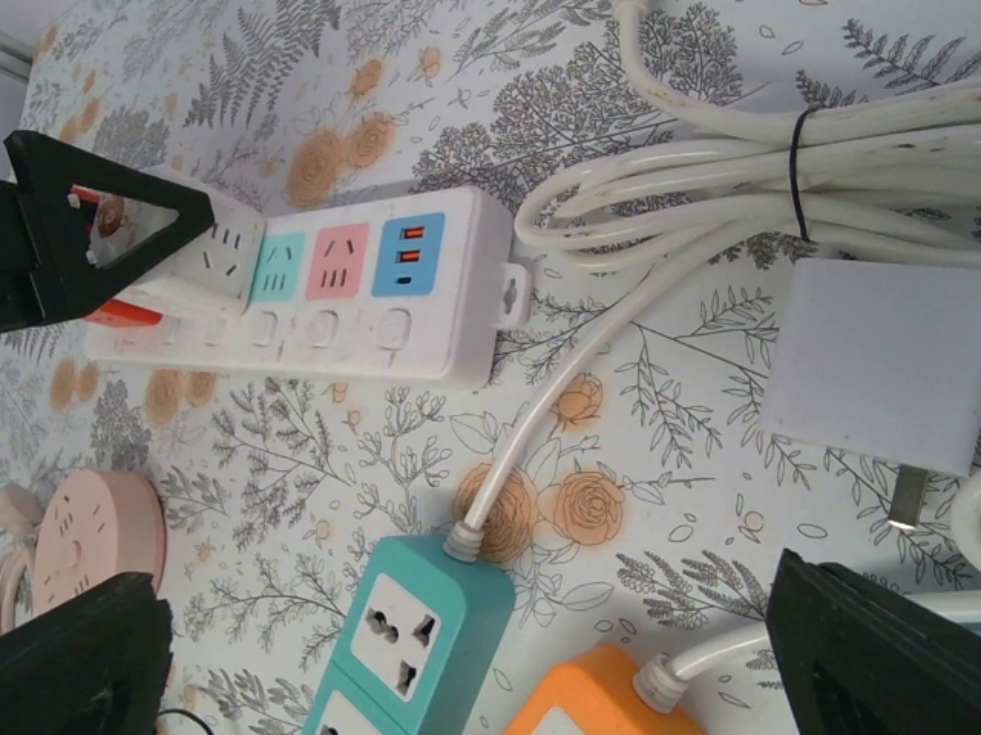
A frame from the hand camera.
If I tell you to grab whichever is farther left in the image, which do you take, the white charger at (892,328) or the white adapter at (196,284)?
the white adapter
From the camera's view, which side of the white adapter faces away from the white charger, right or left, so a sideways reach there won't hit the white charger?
left
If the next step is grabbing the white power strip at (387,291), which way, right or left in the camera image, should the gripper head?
left
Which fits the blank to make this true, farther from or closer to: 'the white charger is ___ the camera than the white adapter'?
closer to
